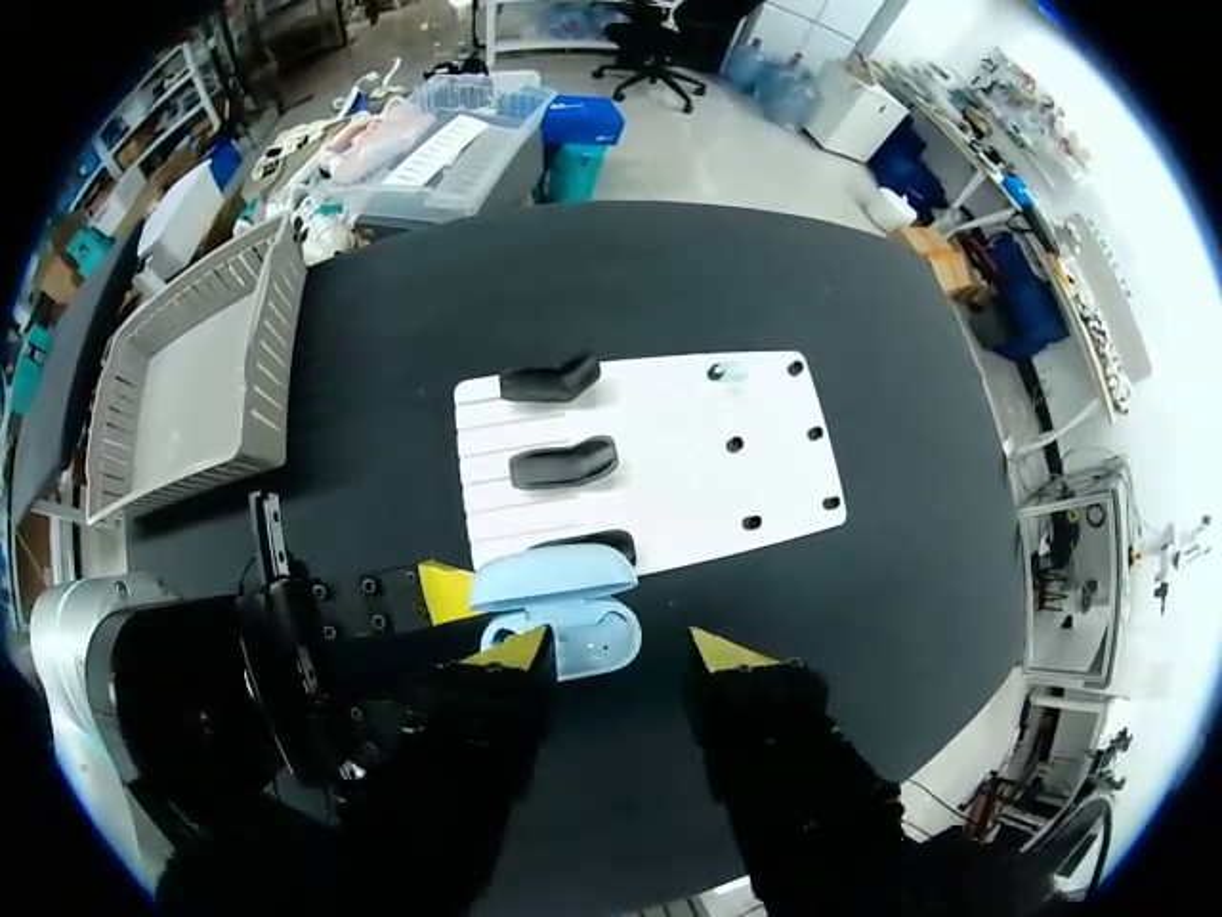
The 3D distance between the white board seen at <684, 495> and the lid seen at <562, 572> comes to 0.192 meters.
The true width of the lid seen at <562, 572> is 0.016 meters.
The actual length of the lid seen at <562, 572> is close to 0.044 meters.
Of the two, the white board and the lid seen at <562, 572>, the farther is the white board.
